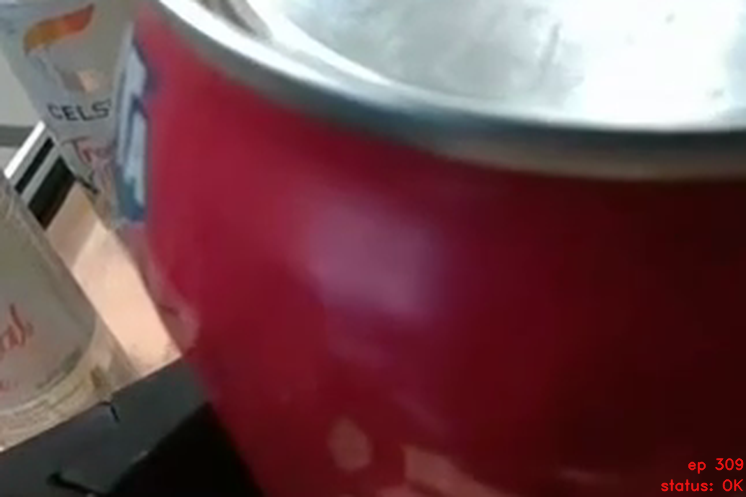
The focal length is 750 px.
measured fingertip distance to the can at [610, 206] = 64 mm.
